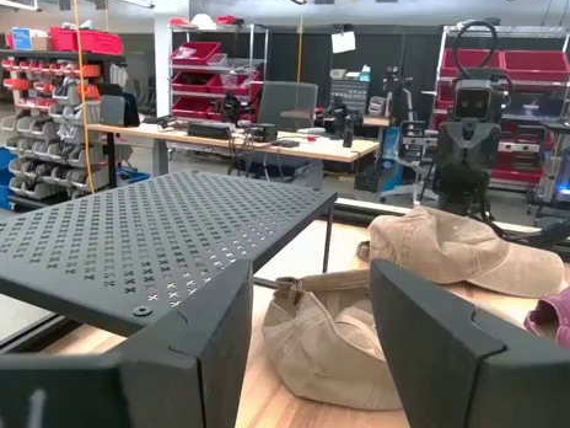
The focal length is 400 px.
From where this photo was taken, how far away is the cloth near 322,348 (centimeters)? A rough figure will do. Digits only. 35
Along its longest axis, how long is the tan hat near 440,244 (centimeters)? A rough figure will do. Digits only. 28
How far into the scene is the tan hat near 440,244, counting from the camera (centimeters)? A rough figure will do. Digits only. 56
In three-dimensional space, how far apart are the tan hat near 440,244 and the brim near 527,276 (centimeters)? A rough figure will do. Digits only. 13
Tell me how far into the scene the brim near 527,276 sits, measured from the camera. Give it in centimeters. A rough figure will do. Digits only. 55
